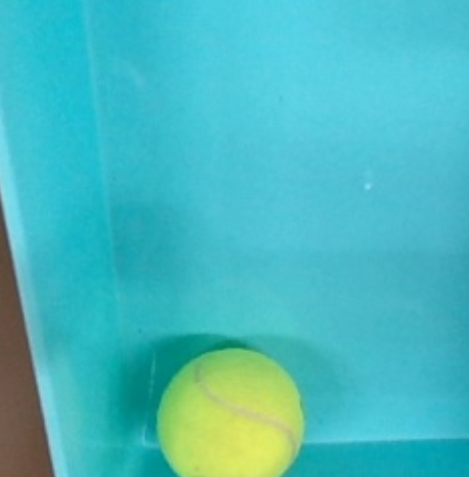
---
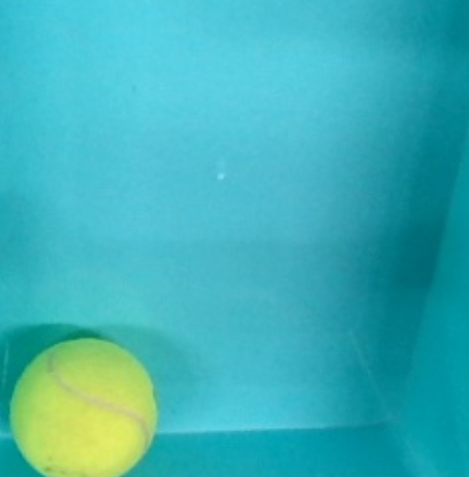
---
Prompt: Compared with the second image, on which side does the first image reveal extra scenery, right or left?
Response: left

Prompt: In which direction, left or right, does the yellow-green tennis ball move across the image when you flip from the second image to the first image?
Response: right

